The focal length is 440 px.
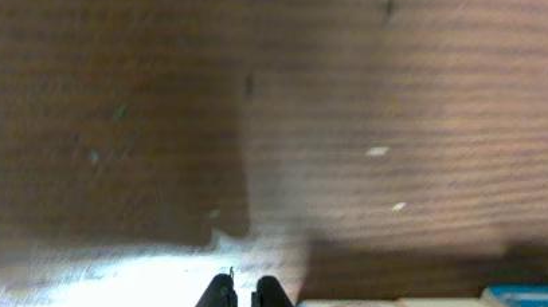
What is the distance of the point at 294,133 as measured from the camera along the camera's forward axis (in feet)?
0.348

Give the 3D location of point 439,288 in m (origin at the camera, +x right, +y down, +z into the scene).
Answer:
(0.049, 0.041, 0.134)

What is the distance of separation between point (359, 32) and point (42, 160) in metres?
0.077

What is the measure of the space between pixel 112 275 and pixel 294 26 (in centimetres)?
7.2

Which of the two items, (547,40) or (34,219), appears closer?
(34,219)

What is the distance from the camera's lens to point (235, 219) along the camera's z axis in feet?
0.353

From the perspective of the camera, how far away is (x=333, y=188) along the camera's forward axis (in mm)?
114

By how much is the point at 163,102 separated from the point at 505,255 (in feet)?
0.372

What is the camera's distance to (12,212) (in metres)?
0.091

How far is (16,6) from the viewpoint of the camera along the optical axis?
0.081 metres

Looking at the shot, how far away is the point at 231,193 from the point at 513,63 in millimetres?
83

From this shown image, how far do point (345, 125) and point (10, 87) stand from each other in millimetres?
76

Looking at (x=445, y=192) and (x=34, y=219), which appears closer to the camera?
(x=34, y=219)

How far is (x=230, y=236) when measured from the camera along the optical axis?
108 mm

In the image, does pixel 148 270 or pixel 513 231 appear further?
pixel 513 231

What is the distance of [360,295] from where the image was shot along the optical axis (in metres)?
0.126

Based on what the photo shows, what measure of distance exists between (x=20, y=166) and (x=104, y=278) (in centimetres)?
3.2

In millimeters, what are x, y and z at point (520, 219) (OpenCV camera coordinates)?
(74, 20, 137)

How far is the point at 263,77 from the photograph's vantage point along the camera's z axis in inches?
3.94

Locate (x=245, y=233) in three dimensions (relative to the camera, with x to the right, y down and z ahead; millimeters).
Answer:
(-7, 20, 109)

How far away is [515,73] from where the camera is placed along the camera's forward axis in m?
0.121
